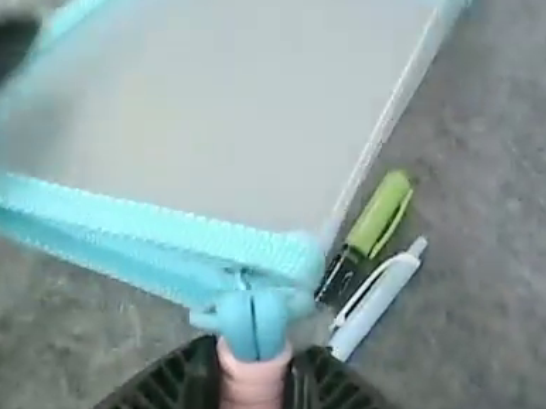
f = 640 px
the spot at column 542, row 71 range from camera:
32 centimeters
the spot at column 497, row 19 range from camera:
32 centimeters
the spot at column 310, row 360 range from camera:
12 centimeters
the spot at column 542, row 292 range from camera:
29 centimeters
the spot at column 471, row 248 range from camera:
29 centimeters
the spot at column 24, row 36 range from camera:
19 centimeters
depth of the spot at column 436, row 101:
31 centimeters
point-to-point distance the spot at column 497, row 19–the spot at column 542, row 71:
3 centimeters
